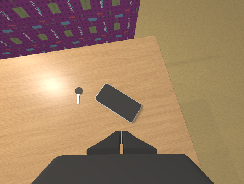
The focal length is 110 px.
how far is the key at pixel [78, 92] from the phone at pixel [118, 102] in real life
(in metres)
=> Roughly 0.143 m.
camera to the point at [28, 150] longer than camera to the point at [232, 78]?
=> No.
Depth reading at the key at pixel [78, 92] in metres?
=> Roughly 0.377 m.
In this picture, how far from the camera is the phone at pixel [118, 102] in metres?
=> Roughly 0.365 m.
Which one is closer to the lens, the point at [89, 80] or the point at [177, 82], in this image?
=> The point at [89, 80].
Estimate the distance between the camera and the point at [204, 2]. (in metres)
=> Roughly 1.698 m.
